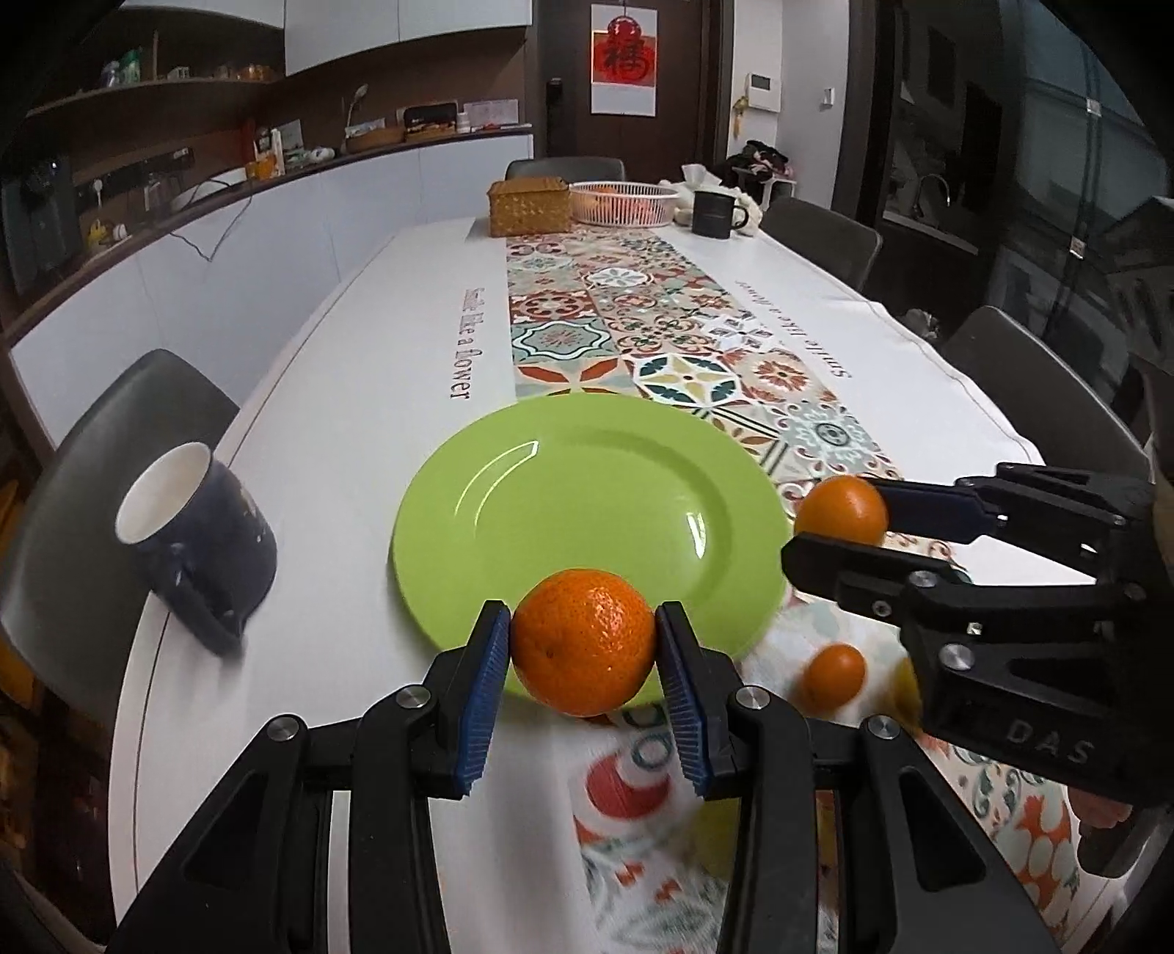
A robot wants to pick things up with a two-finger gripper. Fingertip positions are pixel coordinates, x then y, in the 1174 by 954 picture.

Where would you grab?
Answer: [[795, 646], [855, 724]]

